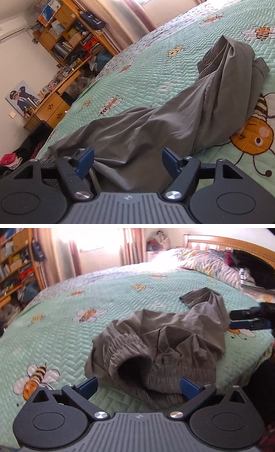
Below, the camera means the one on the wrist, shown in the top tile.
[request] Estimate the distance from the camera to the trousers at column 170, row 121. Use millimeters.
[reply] It's 214 mm away.
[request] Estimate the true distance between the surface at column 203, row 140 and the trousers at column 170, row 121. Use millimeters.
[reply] About 55 mm.
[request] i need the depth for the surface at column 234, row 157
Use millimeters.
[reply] I'd say 154 mm.
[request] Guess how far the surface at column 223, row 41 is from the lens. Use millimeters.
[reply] About 229 mm from the camera.
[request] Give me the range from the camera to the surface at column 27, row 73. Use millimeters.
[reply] The surface at column 27, row 73 sits about 1939 mm away.
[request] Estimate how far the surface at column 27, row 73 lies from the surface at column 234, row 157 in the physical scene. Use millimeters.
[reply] It comes to 2653 mm.
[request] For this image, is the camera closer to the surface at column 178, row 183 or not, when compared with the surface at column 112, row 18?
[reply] yes
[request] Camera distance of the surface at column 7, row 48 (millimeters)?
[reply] The surface at column 7, row 48 sits about 1679 mm away.
